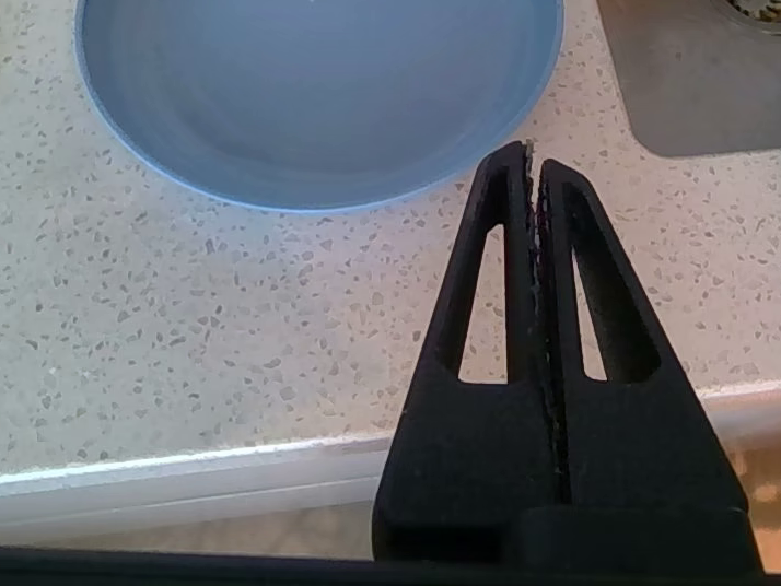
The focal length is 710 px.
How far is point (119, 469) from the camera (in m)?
0.228
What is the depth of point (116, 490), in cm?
24.2
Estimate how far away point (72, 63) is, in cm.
28.9
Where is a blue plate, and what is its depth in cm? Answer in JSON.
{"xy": [319, 16], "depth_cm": 30.9}
